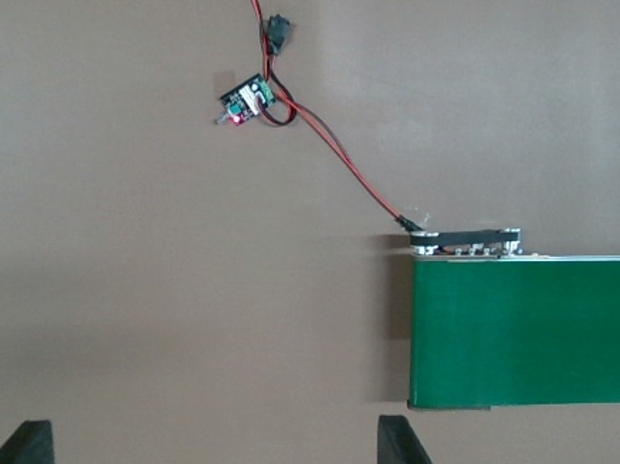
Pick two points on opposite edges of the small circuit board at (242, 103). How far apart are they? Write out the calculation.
True size ~ 6.2 cm
Endpoints: (218, 119), (268, 87)
Size in pixels = sqrt((268 - 218)**2 + (119 - 87)**2) = 59 px
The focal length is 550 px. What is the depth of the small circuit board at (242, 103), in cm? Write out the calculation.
Distance from the camera = focal length * true size / size in pixels = 550 * 6.2 / 59 = 57.8 cm
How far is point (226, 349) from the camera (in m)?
0.607
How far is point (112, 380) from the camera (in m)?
0.605
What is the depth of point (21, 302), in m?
0.593
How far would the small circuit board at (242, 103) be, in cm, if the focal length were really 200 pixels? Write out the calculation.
Distance from the camera = focal length * true size / size in pixels = 200 * 6.2 / 59 = 21.0 cm
